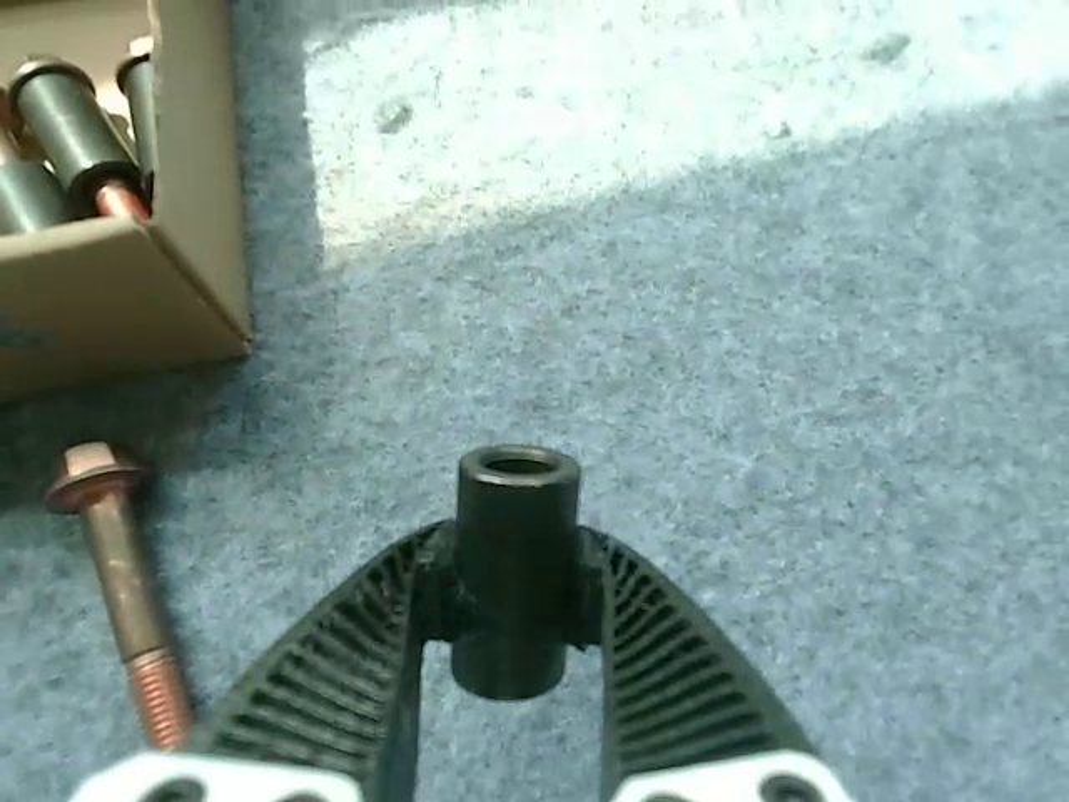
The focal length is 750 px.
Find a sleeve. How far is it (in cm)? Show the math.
Pixel: (518, 502)
Edge pixels: (521, 445), (521, 699)
Apparent size = 699 - 445 = 254 px
Actual size ≈ 3.8 cm
Depth = focal length × actual size / apparent size = 750 × 3.8 / 254 = 11.2 cm
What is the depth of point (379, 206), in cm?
19.8
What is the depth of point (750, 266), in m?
0.19
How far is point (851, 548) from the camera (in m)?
0.16
